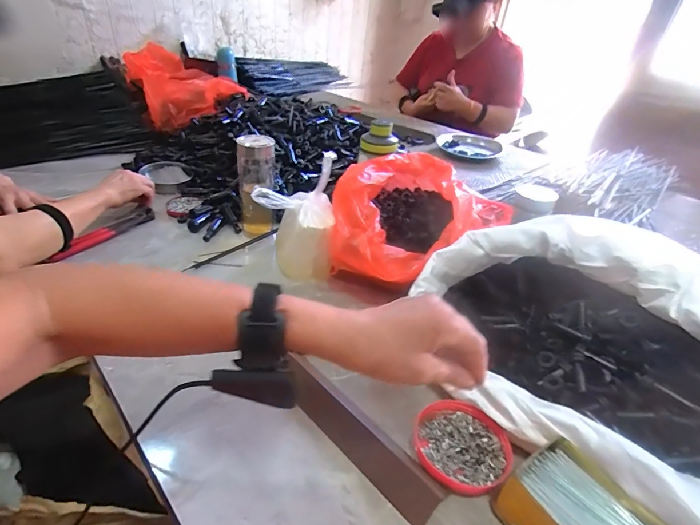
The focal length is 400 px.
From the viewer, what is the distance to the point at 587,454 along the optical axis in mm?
379

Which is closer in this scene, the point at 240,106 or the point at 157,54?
the point at 240,106

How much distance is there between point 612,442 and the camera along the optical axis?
0.36 m

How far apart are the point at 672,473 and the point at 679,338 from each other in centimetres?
14.1

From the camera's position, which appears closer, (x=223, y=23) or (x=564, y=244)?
(x=564, y=244)

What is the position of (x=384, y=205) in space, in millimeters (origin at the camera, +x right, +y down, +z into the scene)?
(56, -101, 706)

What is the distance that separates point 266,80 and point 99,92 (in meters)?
0.67

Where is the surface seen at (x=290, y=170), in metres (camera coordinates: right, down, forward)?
(-0.134, -0.204, 0.868)

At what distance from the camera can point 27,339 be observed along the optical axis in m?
0.24

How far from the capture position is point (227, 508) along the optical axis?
13.96 inches

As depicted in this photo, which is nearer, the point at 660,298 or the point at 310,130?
the point at 660,298

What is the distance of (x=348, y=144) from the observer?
1.03 metres

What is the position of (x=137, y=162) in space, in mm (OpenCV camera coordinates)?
(-529, -249, 935)

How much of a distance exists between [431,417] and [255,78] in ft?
5.02

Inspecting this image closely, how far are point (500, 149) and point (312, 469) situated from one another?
1.06 metres

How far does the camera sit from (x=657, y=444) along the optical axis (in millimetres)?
379

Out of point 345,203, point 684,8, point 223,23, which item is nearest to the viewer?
point 345,203

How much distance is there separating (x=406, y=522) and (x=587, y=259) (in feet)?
1.13

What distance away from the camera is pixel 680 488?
328mm

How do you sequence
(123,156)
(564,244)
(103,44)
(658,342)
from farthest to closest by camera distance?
(103,44), (123,156), (564,244), (658,342)

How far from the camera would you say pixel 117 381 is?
1.482 ft

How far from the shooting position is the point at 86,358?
26.70 inches

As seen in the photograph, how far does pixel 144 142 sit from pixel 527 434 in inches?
43.22
